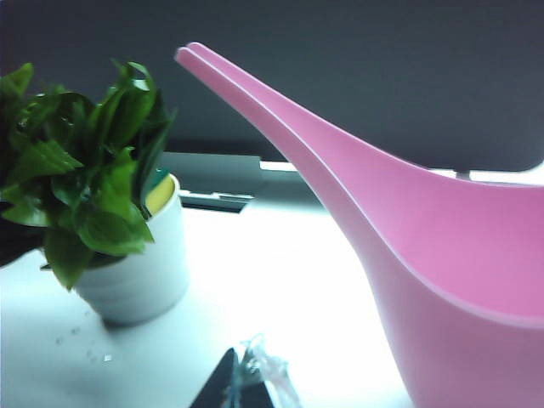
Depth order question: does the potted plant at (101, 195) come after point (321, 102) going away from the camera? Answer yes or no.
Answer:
no
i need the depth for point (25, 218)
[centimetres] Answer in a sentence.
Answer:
Relative to the camera, point (25, 218) sits at a depth of 32.0 cm.
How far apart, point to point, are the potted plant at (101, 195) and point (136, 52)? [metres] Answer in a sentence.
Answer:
distance from the potted plant at (101, 195) to point (136, 52) is roughly 0.438 m
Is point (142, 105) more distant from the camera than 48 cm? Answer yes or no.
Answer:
no
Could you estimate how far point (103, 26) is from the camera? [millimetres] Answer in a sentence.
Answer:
In camera coordinates, point (103, 26) has a depth of 663 mm.
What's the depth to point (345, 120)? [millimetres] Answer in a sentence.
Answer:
Point (345, 120) sits 597 mm from the camera.
